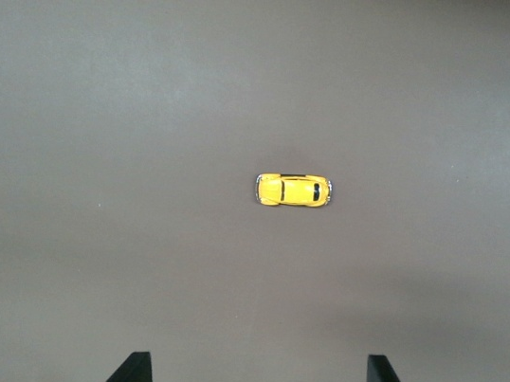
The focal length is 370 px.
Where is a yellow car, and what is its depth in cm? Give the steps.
Position in the image: (275, 189)
Edges: (256, 188), (330, 191)
Apparent size = √((330 - 256)² + (191 - 188)²) = 74 px
True size ≈ 11.1 cm
Distance = focal length × true size / apparent size = 370 × 11.1 / 74 = 55.5 cm
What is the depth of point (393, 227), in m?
0.57
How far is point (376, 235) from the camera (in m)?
0.58
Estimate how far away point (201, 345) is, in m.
0.62
